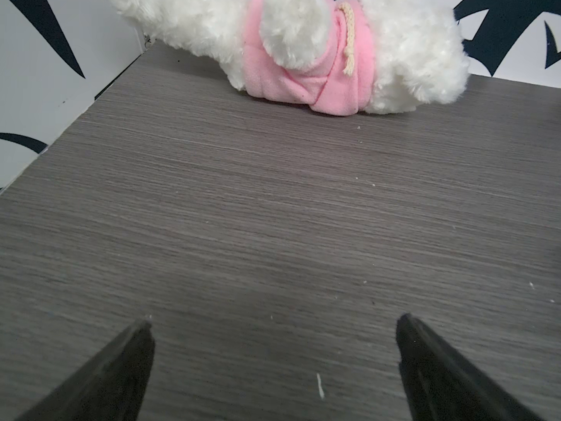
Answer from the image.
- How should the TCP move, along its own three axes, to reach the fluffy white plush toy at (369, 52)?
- Right 8.7 centimetres; up 8.6 centimetres; forward 18.8 centimetres
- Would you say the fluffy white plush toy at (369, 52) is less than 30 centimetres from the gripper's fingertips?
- Yes
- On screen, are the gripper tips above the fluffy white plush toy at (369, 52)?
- No
